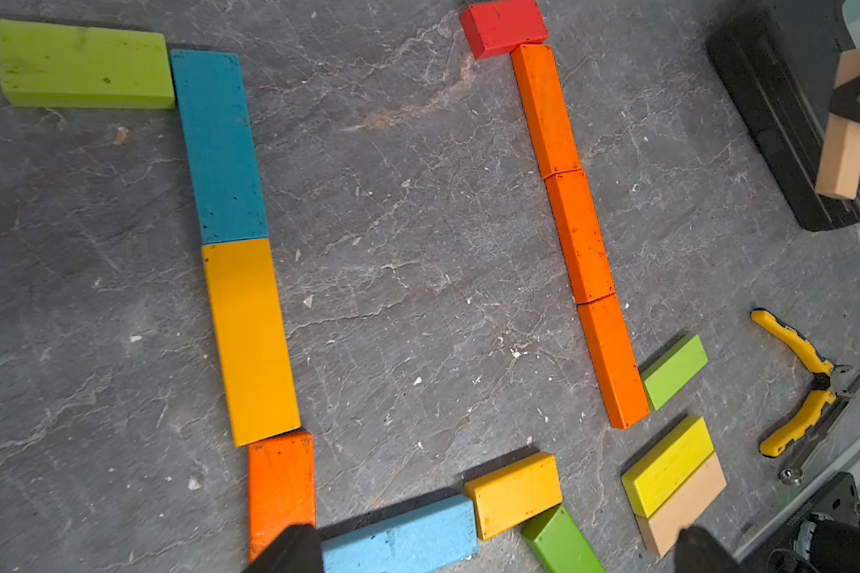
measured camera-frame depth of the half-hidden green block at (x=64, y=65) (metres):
0.207
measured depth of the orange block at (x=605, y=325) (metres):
0.348
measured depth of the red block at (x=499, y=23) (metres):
0.334
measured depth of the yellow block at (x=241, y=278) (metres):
0.232
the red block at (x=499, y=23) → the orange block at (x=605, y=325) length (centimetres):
21.2
